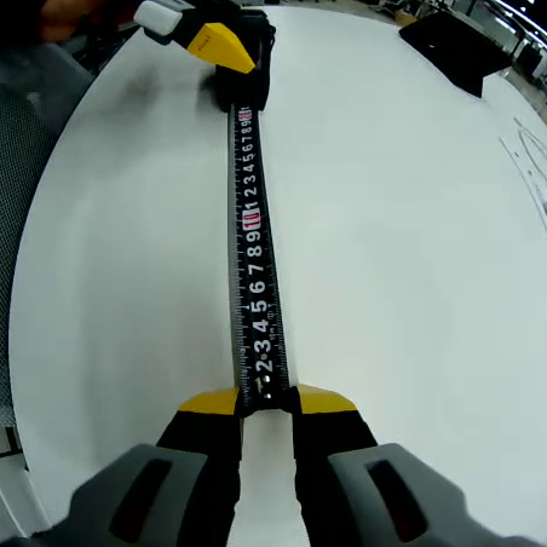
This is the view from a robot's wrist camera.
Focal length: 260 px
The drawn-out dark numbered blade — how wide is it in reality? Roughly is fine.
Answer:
0.02 meters
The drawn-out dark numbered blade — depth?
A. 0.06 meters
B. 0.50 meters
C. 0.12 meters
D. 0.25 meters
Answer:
C
